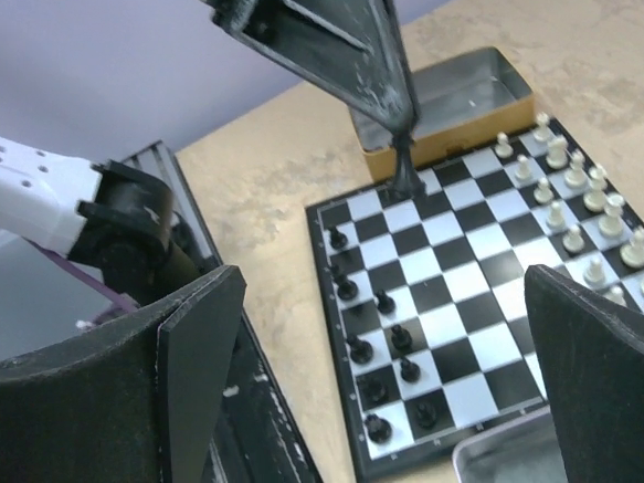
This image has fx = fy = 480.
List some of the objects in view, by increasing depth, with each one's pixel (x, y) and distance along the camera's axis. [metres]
- gray tray: [526, 449], 0.327 m
- white chess piece: [572, 240], 0.396 m
- white chess piece: [611, 222], 0.398 m
- white chess piece: [556, 220], 0.417 m
- white chess piece: [594, 199], 0.417 m
- white chess piece: [544, 193], 0.435 m
- white chess piece: [576, 177], 0.438 m
- white chess piece: [557, 156], 0.456 m
- white chess piece: [524, 171], 0.459 m
- white chess piece: [503, 149], 0.485 m
- gray tray: [467, 86], 0.582 m

